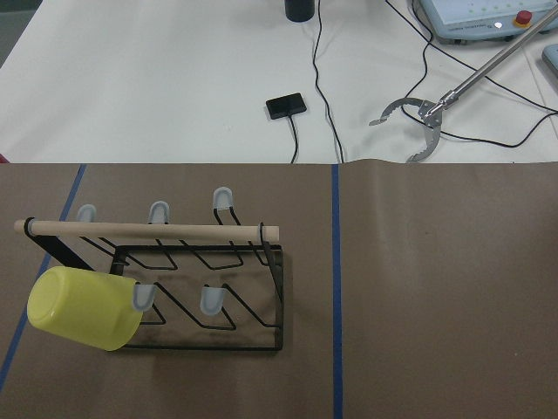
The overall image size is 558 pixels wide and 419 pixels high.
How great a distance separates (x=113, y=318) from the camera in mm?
390

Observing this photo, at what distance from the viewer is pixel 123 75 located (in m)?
0.921

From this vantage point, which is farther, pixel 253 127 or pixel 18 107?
pixel 18 107

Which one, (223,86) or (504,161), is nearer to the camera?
(504,161)

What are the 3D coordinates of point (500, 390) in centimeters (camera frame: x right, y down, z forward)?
(23.9, 19.4, 43.6)

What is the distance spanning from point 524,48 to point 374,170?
545 millimetres

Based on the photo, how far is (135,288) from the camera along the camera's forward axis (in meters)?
0.368

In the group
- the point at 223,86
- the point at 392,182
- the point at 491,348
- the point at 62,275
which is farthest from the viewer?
the point at 223,86

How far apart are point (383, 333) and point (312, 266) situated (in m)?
0.118

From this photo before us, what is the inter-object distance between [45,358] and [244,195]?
328 millimetres

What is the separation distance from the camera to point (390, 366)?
45.9 cm

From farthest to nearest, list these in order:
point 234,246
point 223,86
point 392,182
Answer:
1. point 223,86
2. point 392,182
3. point 234,246

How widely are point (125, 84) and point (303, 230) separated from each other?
60.1 centimetres

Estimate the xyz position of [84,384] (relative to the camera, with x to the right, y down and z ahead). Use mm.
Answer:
(-231, 205, 478)

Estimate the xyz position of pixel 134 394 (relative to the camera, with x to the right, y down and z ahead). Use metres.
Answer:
(-0.167, 0.212, 0.468)

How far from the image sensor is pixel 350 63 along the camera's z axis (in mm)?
879

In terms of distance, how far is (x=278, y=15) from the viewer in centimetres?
98.8

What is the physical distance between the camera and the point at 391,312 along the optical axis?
0.489 m

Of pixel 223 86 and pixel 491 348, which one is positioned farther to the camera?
pixel 223 86

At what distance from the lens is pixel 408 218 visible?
55.1 cm

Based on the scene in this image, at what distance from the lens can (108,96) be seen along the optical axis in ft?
2.917

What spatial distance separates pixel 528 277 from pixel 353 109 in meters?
0.451

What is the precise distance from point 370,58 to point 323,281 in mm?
574
